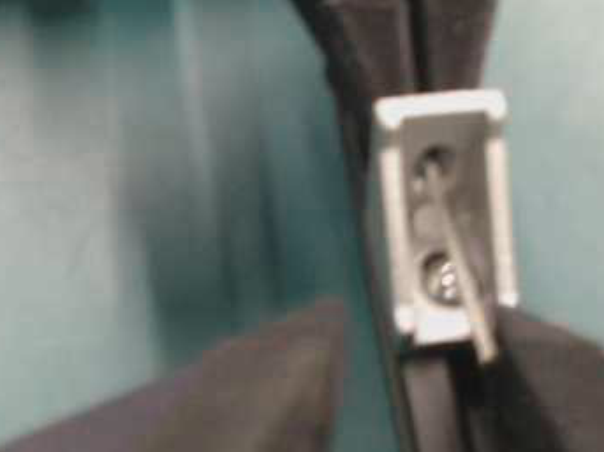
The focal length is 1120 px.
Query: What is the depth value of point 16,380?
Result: 207 millimeters.
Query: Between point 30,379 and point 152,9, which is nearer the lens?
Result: Point 30,379.
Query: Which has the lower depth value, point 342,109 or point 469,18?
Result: Point 469,18.
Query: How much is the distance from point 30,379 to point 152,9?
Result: 108 millimeters.
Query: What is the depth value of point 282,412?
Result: 108 millimeters.
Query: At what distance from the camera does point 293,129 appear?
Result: 251 millimeters.
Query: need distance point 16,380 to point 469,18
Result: 104 millimeters.
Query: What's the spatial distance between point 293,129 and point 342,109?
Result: 40 millimeters.
